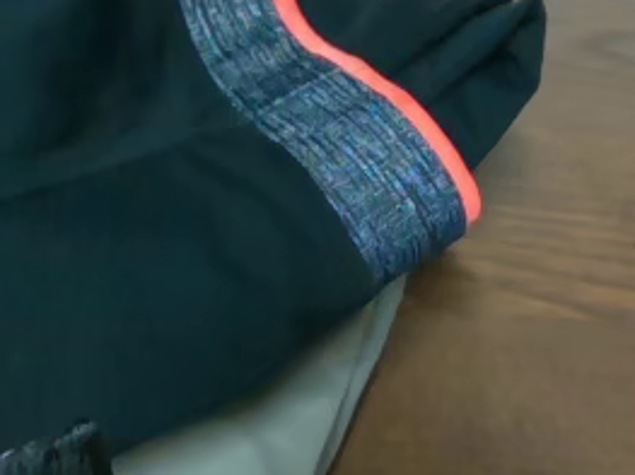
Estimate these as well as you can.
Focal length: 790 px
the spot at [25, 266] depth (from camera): 0.20 m
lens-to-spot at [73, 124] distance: 0.22 m
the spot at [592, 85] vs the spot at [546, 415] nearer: The spot at [546, 415]
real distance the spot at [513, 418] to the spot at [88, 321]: 0.15 m
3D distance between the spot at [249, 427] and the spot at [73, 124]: 0.10 m
